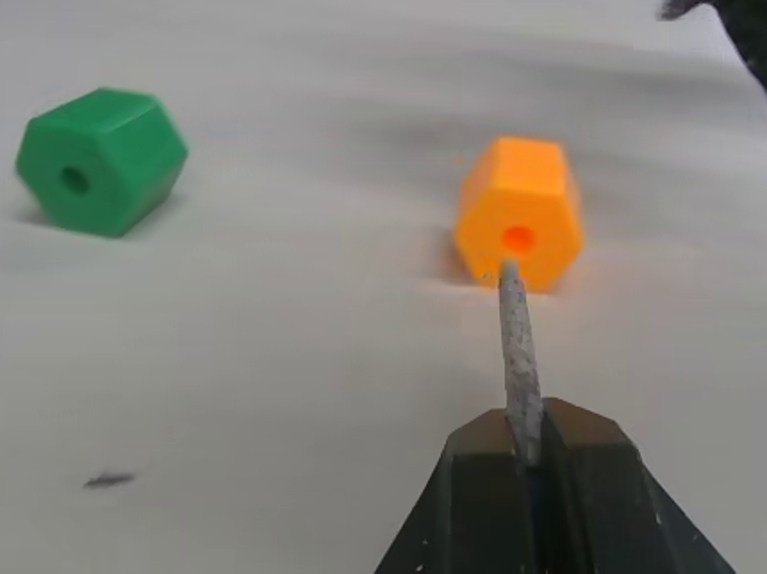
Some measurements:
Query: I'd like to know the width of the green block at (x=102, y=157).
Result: Approximately 38 mm
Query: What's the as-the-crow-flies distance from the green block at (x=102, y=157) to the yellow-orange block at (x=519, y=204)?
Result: Approximately 100 mm
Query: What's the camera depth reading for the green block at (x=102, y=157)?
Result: Approximately 166 mm
